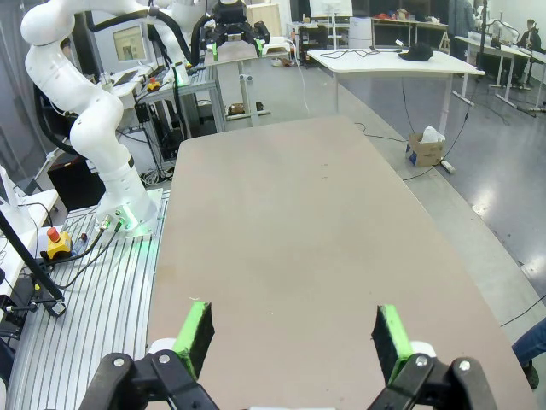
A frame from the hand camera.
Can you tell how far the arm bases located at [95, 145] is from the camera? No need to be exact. ~68 cm
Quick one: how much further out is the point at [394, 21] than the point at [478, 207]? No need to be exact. ~297 cm
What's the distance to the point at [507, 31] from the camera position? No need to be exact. ~322 cm
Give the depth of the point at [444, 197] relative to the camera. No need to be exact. ~205 cm
